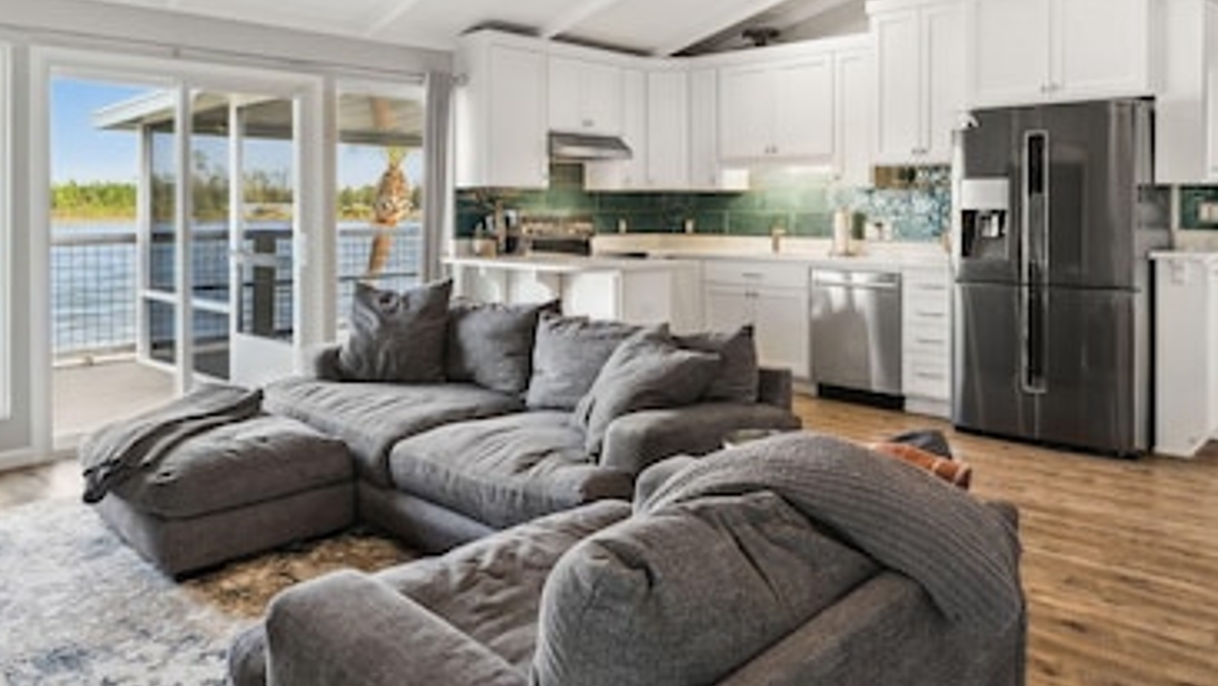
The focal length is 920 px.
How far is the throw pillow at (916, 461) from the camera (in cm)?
215.2
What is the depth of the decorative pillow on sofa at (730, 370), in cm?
344.1
